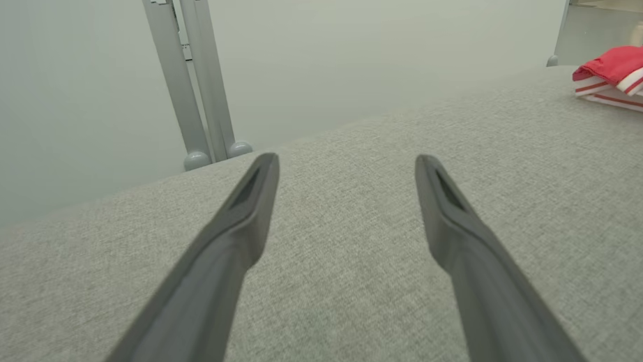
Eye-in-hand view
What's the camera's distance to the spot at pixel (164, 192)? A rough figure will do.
24 centimeters
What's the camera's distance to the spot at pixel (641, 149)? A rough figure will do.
24 centimeters
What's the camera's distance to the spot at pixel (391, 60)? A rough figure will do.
66 centimeters
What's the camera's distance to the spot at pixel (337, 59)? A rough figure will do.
60 centimeters
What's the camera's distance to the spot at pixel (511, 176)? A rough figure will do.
22 centimeters
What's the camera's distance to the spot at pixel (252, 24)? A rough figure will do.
51 centimeters
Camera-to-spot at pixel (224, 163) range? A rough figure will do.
28 centimeters
